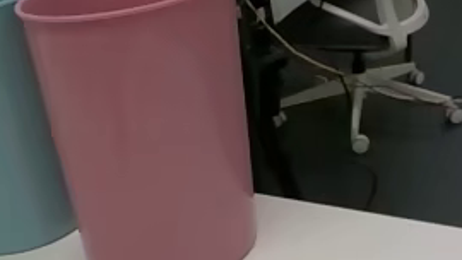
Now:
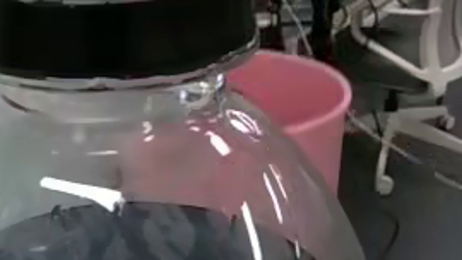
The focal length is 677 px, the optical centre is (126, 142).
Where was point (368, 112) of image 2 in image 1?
[335, 76]
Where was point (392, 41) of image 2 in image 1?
[350, 3]
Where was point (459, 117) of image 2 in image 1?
[428, 72]
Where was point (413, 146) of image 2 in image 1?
[385, 104]
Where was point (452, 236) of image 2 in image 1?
[430, 182]
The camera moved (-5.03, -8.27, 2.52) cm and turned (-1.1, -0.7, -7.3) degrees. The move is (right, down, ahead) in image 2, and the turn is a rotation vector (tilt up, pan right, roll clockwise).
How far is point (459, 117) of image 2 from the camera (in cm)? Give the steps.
Same point in image 1: (428, 72)
Lens distortion: small
Without the rotation = (428, 72) rotated by (1.1, 0.7, 7.3) degrees = (446, 98)
Parallax in y = 98 - 117 = -19 px
Pixels from centre = 98 - 142 = -44 px
Depth = (focal length * move down - pixels from centre * move ahead) / parallax = (677 * (-8.27) - (-44) * 2.52) / (-19) = (-5598.79 - (-110.88)) / (-19) = -5487.91 / (-19) = 288.8 cm
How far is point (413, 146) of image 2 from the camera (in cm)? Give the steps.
Same point in image 1: (385, 104)
Lens distortion: small
Without the rotation = (385, 104) rotated by (1.1, 0.7, 7.3) degrees = (398, 125)
Parallax in y = 125 - 146 = -21 px
Pixels from centre = 125 - 142 = -17 px
Depth = (focal length * move down - pixels from centre * move ahead) / parallax = (677 * (-8.27) - (-17) * 2.52) / (-21) = (-5598.79 - (-42.84)) / (-21) = -5555.95 / (-21) = 264.6 cm
